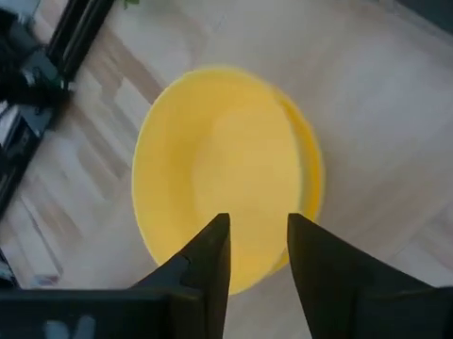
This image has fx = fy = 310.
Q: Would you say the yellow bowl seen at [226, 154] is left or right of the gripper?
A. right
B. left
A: B.
